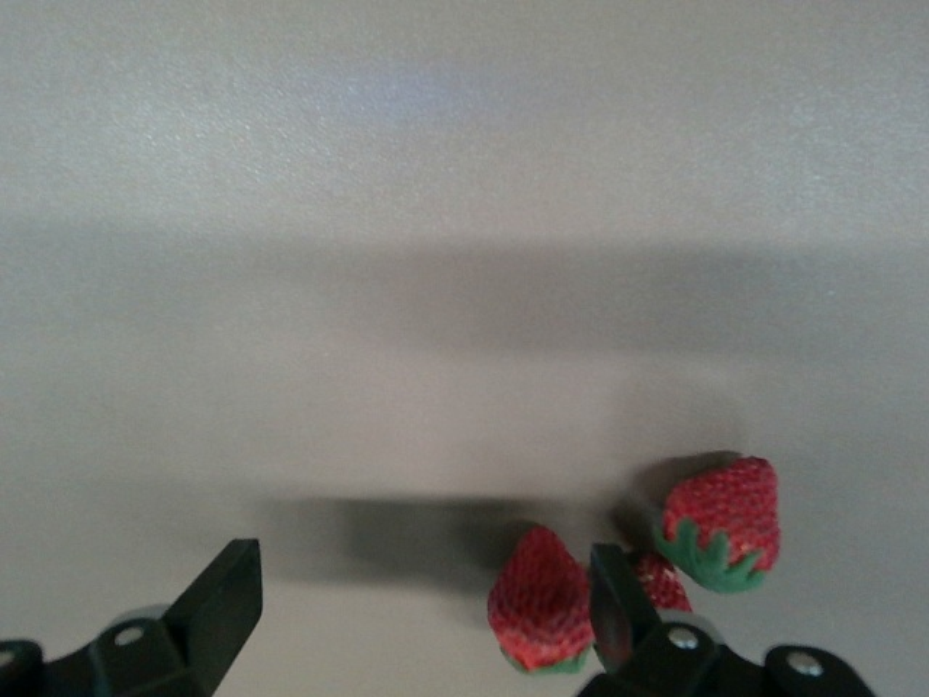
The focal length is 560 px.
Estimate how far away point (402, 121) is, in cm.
15.0
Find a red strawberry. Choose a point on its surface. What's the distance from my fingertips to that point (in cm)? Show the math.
Where the fingertips would meet: pixel (431, 555), depth ≈ 16.4 cm
Red strawberry: pixel (720, 536), depth ≈ 15.2 cm
Forward = object depth − fingertip depth = 15.2 − 16.4 = -1.2 cm
Right of the fingertips ≈ 7.9 cm
Down from the fingertips ≈ -0.9 cm
Straight-line distance = √(forward² + right² + down²) = √((-1.2)² + 7.9² + (-0.9)²) = 8.0 cm
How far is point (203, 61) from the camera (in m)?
0.15
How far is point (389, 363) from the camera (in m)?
0.17
